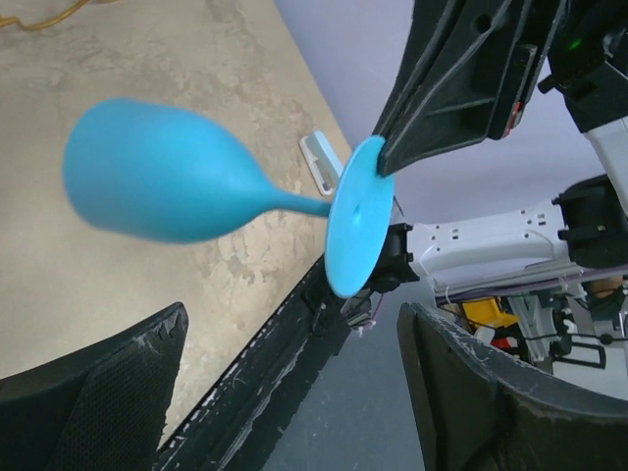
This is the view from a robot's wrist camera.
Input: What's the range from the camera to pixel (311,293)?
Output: The scene depth at pixel (311,293) is 63.2 cm.
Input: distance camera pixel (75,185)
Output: The photo places pixel (75,185) at a depth of 22.2 cm.
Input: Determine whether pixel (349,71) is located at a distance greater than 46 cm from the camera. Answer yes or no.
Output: Yes
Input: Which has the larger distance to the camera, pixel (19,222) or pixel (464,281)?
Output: Between pixel (19,222) and pixel (464,281), the one lying at greater depth is pixel (464,281).
